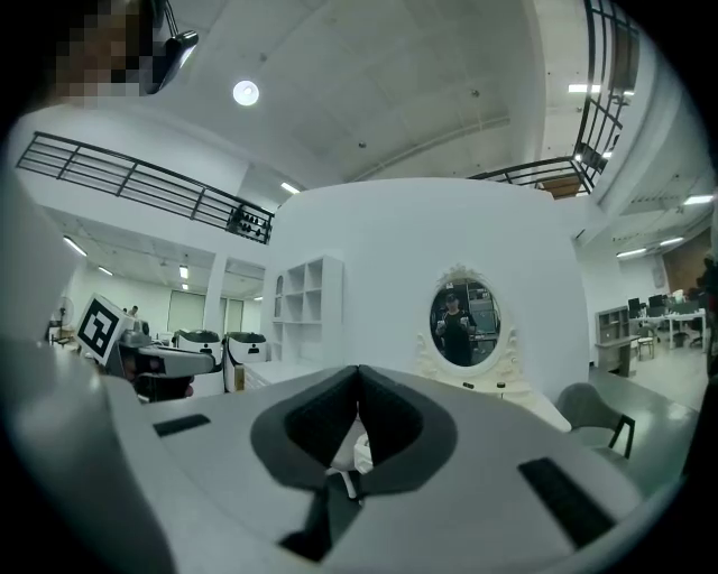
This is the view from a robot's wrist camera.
Find the depth of the spot at pixel (x=376, y=238). Report lengths in m. Return JSON.
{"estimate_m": 1.52}
what depth is the spot at pixel (x=210, y=288) at
Report lengths in m. Return JSON.
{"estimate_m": 2.19}
Along the viewing direction, how far away is the spot at pixel (x=336, y=353)? Report lengths in m. Return JSON.
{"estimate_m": 1.45}
